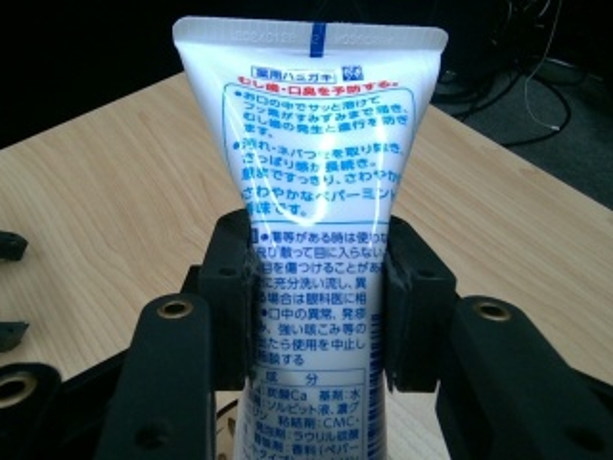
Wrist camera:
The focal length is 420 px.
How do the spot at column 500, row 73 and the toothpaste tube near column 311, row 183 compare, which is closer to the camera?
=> toothpaste tube near column 311, row 183
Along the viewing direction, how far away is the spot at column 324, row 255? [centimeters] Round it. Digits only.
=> 9
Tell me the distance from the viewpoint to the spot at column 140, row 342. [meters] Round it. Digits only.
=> 0.06
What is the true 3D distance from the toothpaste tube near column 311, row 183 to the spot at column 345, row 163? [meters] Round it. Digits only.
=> 0.01
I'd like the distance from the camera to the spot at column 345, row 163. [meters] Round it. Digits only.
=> 0.09
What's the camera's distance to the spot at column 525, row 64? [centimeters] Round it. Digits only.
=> 163
